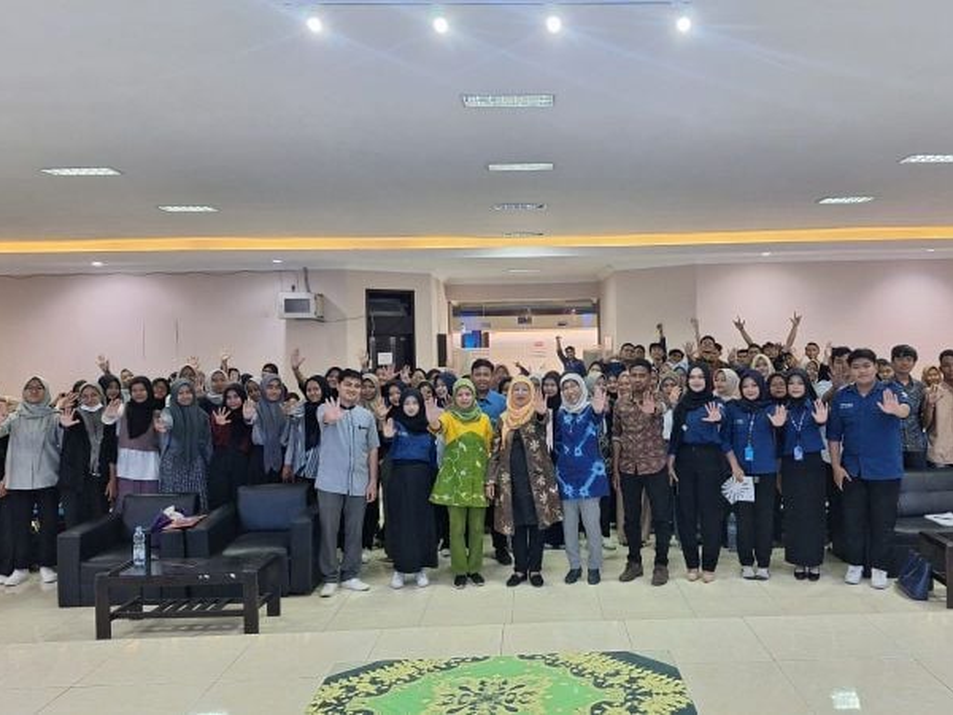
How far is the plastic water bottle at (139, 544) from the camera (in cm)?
516.6
